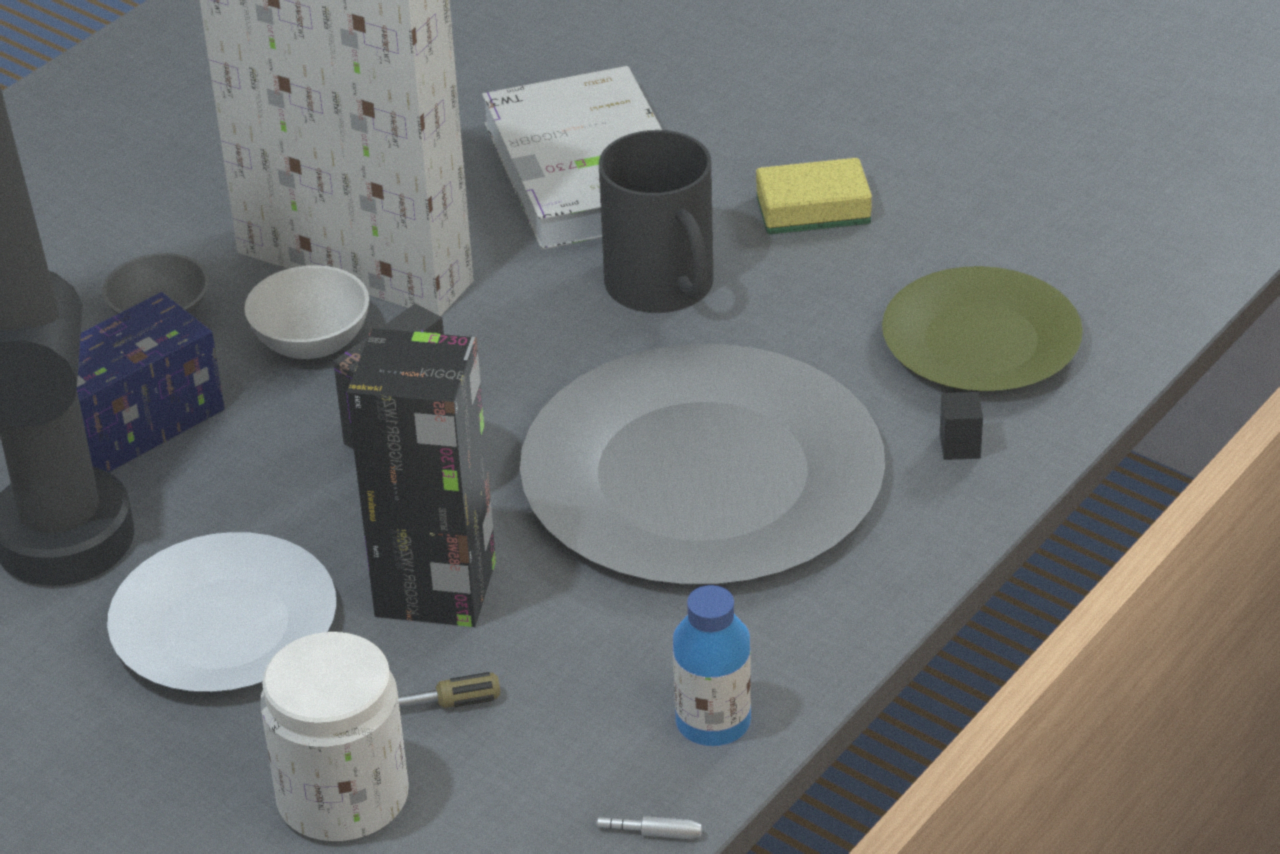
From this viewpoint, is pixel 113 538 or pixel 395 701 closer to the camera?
pixel 395 701

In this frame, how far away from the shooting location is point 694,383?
222.3cm

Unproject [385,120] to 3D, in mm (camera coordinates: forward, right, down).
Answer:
(2203, -190, -229)

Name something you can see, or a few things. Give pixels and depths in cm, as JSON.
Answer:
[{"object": "plate", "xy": [702, 463], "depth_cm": 216.0}, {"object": "plug", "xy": [656, 826], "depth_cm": 188.3}]

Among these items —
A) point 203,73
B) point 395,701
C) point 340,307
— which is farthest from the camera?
point 203,73

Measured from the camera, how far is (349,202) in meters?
2.277

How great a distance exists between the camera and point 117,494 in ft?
6.913

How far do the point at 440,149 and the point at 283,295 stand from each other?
0.602 feet

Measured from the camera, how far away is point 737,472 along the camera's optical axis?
215.1cm

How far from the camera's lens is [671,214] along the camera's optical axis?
2.243 meters

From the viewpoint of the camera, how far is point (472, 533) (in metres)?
2.003

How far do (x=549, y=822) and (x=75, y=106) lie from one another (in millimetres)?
941

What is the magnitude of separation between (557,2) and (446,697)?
2.903 feet

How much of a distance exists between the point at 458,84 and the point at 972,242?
0.490 meters

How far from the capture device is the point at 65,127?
252.4 cm

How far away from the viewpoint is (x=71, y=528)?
2080 millimetres

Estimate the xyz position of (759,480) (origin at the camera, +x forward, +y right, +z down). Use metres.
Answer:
(2.144, 0.087, 0.039)

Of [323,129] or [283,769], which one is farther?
[323,129]
